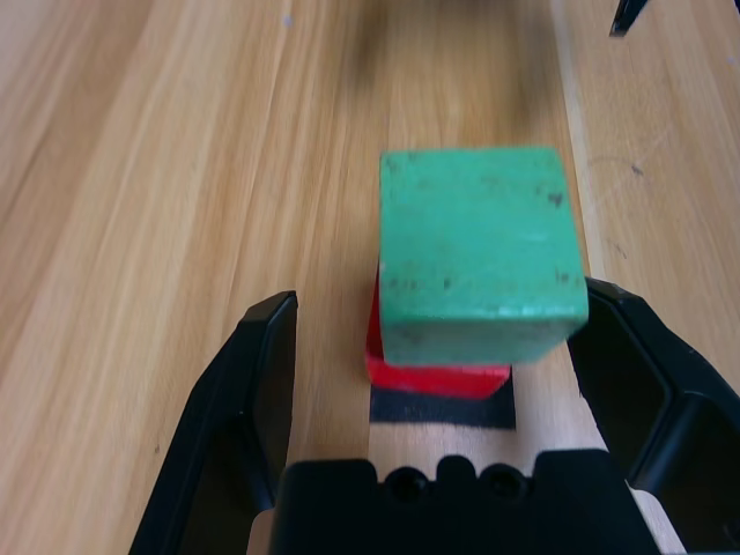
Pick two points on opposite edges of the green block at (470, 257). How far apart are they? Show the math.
Real size: about 4.0 cm
Opposite edges: (378, 257), (582, 257)
Size in the image = 582 - 378 = 204 px
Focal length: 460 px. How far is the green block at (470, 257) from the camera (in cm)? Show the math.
Distance from the camera = focal length * real size / size in the image = 460 * 4.0 / 204 = 9.0 cm
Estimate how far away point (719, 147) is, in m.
0.196
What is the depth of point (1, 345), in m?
0.171
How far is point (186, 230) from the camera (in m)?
0.189
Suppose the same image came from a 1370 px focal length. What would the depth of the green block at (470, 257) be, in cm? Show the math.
Distance from the camera = focal length * real size / size in the image = 1370 * 4.0 / 204 = 26.9 cm
